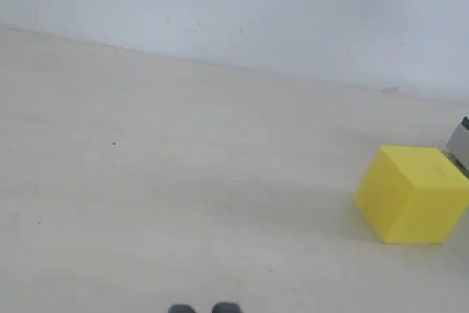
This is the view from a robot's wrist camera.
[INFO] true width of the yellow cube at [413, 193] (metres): 0.08
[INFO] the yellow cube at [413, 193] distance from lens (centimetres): 41
